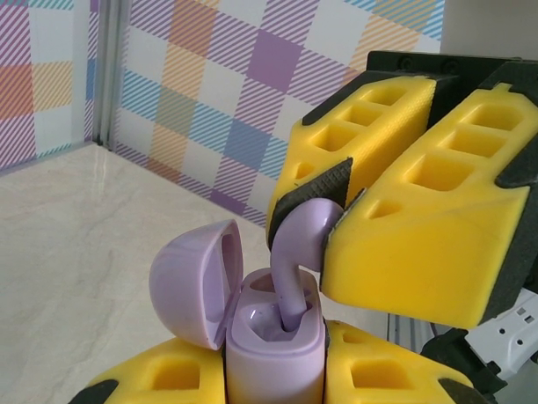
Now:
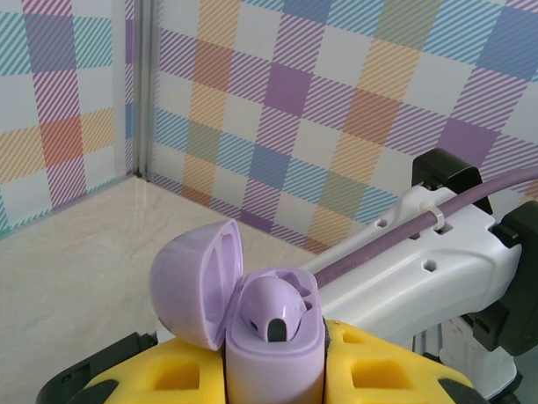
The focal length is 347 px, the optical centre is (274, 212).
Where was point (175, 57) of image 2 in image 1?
[149, 12]
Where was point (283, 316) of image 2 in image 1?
moved
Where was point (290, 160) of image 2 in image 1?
[270, 139]
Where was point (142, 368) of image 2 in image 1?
on the gripper
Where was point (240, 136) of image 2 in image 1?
[217, 109]
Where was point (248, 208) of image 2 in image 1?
[220, 187]
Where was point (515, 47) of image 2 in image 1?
hidden
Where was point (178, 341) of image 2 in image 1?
on the gripper
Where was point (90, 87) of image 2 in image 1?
[45, 32]
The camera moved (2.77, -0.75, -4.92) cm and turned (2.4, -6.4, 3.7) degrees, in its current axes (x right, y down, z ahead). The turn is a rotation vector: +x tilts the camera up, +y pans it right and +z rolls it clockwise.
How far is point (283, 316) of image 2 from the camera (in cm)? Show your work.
Same point in image 1: it moved, so can't triangulate
Depth by eye ≈ 6.4 cm
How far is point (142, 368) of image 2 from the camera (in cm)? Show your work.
Same point in image 1: it moves with the camera, so can't triangulate
Depth by eye ≈ 6.5 cm
